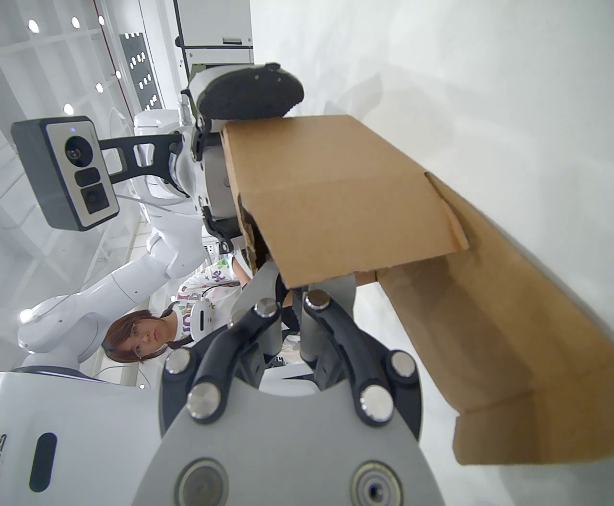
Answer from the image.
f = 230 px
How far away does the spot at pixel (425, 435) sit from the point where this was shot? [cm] 12.3 cm
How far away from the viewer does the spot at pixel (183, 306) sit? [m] 0.923 m
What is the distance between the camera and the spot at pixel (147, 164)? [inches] 8.2 in
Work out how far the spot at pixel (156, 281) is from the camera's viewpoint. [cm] 50.9 cm
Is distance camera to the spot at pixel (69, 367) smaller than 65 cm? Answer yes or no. yes
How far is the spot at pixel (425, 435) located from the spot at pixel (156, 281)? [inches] 22.1 in
